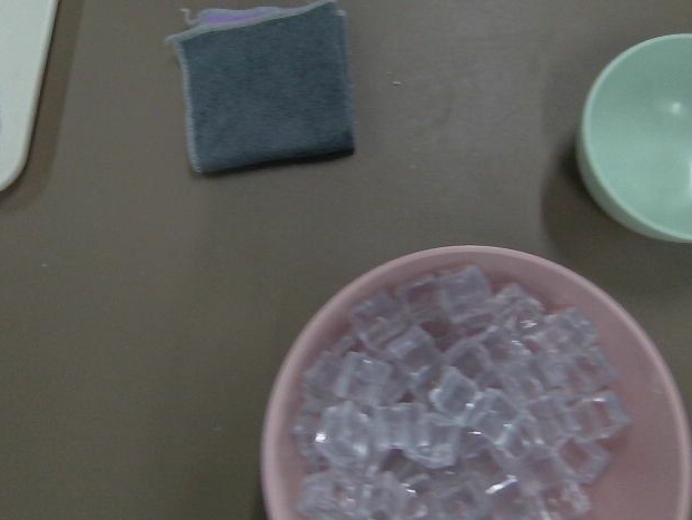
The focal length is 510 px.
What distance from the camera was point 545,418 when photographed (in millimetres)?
282

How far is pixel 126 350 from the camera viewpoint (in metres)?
0.364

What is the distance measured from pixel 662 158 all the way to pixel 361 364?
26.3 centimetres

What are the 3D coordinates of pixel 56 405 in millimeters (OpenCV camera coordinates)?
(-203, 102, 359)

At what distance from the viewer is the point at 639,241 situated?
0.356 m

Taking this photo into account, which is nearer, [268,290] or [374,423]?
[374,423]

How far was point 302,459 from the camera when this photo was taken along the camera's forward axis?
0.909ft

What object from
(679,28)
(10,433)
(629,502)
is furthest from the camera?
(679,28)

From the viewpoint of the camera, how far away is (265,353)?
358 mm

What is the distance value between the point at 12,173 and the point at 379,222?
11.17 inches

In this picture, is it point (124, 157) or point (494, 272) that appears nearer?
point (494, 272)

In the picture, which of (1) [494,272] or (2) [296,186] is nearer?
(1) [494,272]

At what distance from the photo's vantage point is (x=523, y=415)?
11.06 inches

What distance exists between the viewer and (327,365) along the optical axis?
0.283 m

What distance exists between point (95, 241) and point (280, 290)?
145 mm

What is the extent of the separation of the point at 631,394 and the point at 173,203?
320 mm

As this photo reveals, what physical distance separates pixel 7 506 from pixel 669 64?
0.535 meters

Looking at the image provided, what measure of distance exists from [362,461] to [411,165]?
0.683 feet

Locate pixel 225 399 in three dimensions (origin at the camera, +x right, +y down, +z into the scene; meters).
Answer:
(-0.083, 0.095, 0.353)

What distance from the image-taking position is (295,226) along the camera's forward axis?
1.228 ft

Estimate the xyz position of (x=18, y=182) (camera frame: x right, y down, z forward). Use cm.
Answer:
(-25.3, -6.0, 39.4)

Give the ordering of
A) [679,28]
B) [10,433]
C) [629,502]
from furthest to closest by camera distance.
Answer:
[679,28], [10,433], [629,502]

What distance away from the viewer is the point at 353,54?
39.8 centimetres
